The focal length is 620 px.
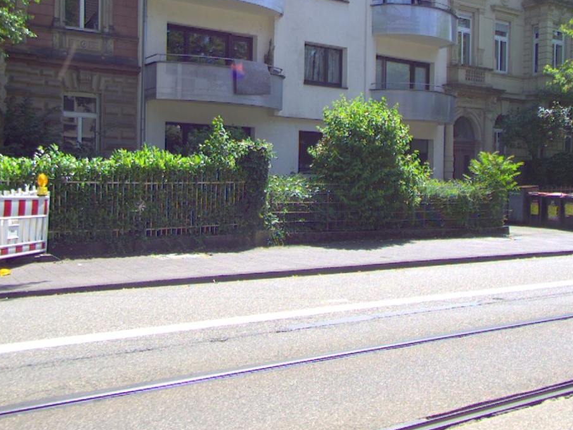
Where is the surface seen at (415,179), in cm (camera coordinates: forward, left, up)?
(1685, -328, 91)

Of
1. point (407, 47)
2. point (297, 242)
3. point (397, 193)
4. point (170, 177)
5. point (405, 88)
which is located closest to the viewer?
point (170, 177)

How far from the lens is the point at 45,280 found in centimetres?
785

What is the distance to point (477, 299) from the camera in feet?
25.5

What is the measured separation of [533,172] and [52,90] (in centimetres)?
2017

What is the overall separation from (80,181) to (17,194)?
154cm

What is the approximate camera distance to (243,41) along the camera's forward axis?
21.7m

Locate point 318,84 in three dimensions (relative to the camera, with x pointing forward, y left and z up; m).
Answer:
(21.28, -1.04, 4.27)

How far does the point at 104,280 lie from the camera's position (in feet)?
27.4

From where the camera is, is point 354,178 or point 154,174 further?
point 354,178

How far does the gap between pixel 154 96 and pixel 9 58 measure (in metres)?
4.26

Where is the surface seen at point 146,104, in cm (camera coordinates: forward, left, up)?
(1763, 408, 308)

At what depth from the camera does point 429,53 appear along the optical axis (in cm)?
2494

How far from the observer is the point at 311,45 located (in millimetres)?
21597

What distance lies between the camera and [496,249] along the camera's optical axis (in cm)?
1361

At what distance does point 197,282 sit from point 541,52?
24.1m

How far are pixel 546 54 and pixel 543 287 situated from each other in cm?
2231

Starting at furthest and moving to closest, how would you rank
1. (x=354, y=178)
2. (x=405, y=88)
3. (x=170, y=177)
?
(x=405, y=88) → (x=354, y=178) → (x=170, y=177)

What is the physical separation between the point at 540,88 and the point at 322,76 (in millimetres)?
9868

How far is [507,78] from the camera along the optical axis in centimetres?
2826

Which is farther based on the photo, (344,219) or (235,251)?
(344,219)

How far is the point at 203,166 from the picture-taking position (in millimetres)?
12386

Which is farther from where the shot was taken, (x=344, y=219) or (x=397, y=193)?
(x=397, y=193)
